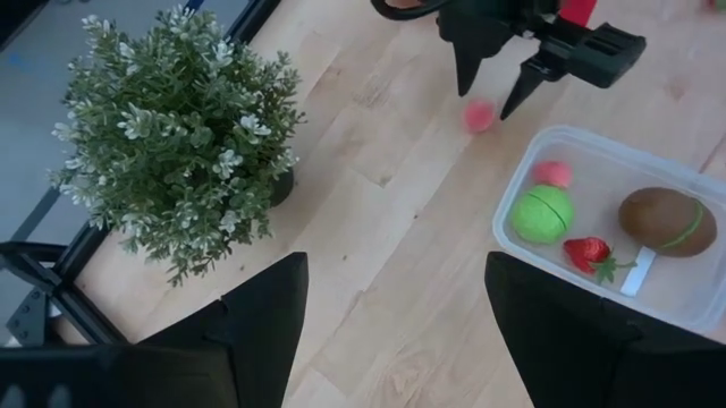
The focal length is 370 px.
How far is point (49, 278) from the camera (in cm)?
42.5
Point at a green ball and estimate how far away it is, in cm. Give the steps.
Pixel: (542, 210)
Edge pixels: (520, 236), (565, 191)
Size in pixels = √((565 − 520)² + (236 − 191)²) = 64 px
True size ≈ 5.4 cm
Depth = focal length × true size / size in pixels = 370 × 5.4 / 64 = 31.2 cm
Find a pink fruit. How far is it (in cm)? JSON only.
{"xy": [553, 171], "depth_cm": 33.5}
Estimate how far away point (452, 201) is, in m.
0.373
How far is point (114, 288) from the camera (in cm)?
43.5
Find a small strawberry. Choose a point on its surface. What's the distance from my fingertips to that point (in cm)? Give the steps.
Where the fingertips would meet: pixel (399, 272), depth ≈ 11.0 cm
Small strawberry: pixel (588, 251), depth ≈ 31.2 cm
Forward = object depth − fingertip depth = 31.2 − 11.0 = 20.2 cm
Right of the fingertips ≈ 18.0 cm
Down from the fingertips ≈ 1.8 cm
Distance = √(forward² + right² + down²) = √(20.2² + 18.0² + 1.8²) = 27.1 cm
